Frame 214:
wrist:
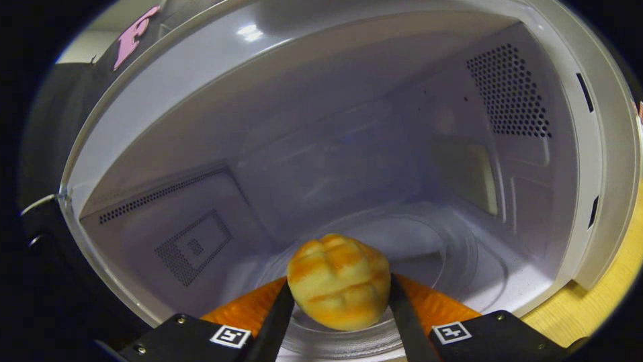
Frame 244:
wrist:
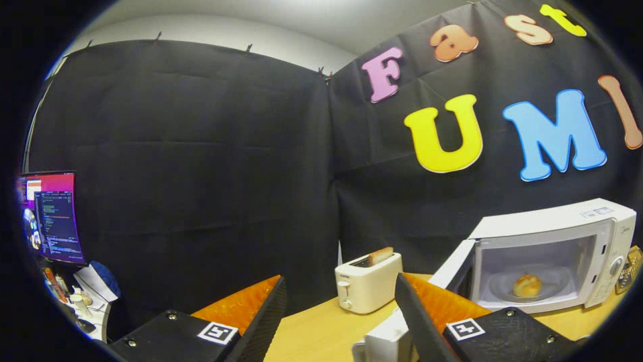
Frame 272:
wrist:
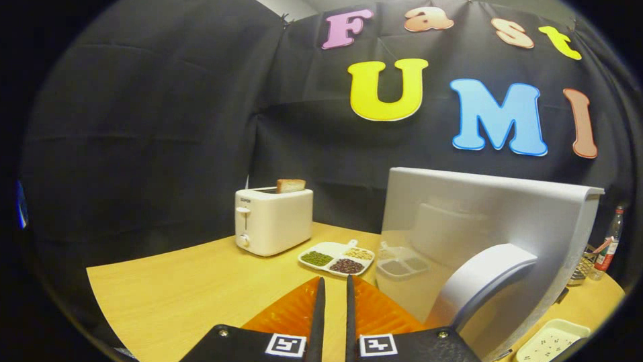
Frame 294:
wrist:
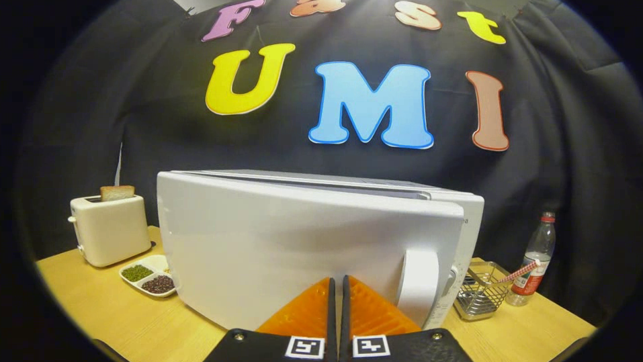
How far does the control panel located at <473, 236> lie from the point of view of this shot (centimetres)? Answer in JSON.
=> {"estimate_cm": 19.3}
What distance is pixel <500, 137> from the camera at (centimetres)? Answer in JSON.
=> {"estimate_cm": 48.5}
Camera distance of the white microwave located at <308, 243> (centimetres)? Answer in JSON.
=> {"estimate_cm": 14.8}
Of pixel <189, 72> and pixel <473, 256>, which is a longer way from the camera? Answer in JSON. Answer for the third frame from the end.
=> {"estimate": "pixel <189, 72>"}
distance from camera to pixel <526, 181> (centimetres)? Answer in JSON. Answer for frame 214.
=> {"estimate_cm": 9.5}
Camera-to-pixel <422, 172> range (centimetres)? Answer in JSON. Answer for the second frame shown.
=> {"estimate_cm": 79.1}
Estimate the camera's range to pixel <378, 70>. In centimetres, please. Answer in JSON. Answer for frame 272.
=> {"estimate_cm": 74.7}
